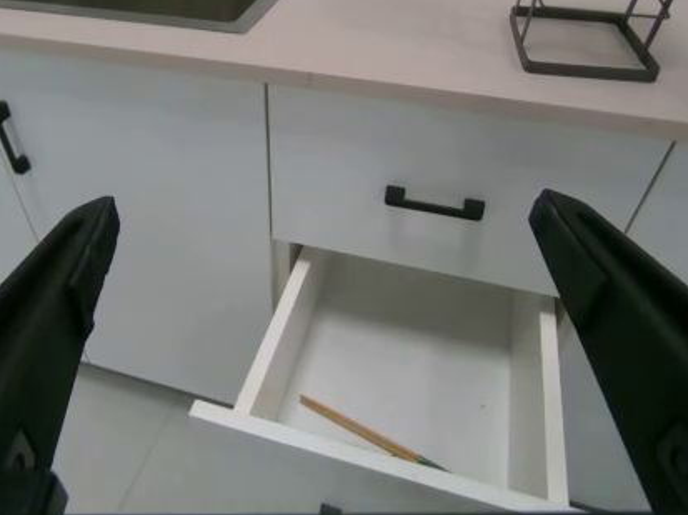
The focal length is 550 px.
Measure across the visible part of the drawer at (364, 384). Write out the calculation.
Actual size: about 32.6 cm
Endpoints: (254, 363), (563, 424)
Size in pixels = sqrt((563 - 254)^2 + (424 - 363)^2) = 315 px
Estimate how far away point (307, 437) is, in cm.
50.2
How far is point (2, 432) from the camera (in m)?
0.077
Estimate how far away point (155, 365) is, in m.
0.960
